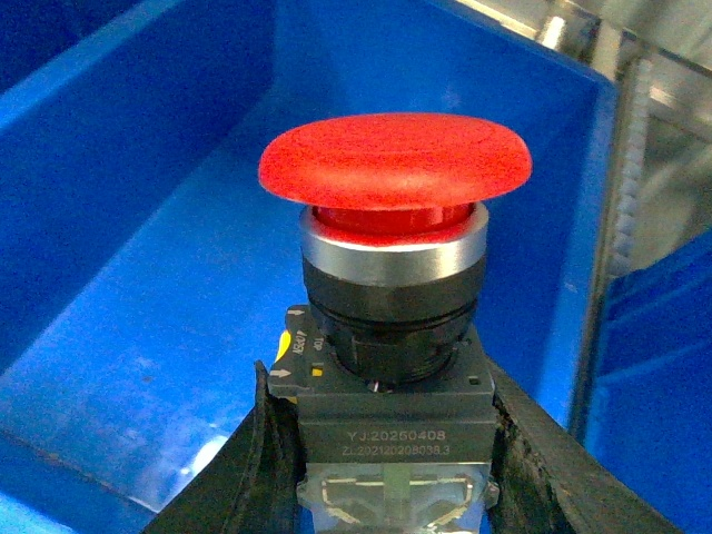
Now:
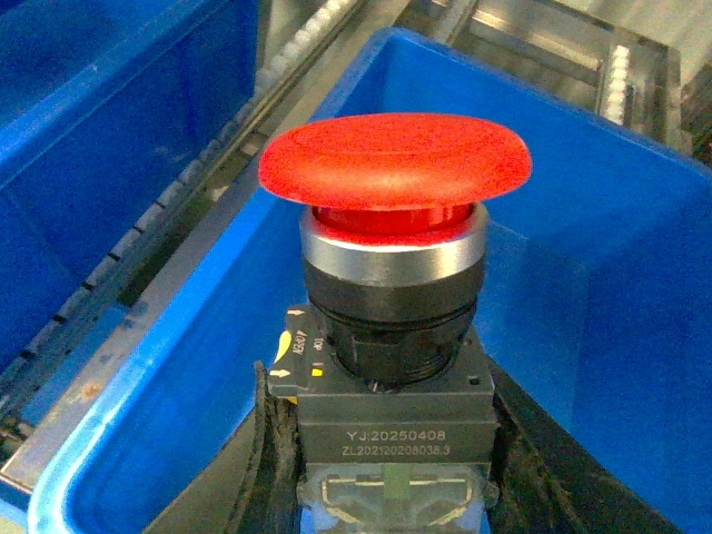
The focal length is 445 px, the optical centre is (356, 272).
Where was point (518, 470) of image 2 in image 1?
on the gripper
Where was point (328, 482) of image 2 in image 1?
moved
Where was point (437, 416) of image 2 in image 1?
moved
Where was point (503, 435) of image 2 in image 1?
on the gripper
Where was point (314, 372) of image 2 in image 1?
moved
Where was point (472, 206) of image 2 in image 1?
on the gripper
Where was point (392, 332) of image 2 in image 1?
moved
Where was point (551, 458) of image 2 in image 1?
on the gripper
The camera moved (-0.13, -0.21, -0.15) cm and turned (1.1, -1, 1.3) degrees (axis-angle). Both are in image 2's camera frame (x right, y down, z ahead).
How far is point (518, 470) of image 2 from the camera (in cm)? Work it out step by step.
Match in image 1: it moves with the camera, so can't triangulate
Depth ≈ 6.8 cm
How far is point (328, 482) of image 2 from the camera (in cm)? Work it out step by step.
Match in image 1: it moved, so can't triangulate
Depth ≈ 7.7 cm
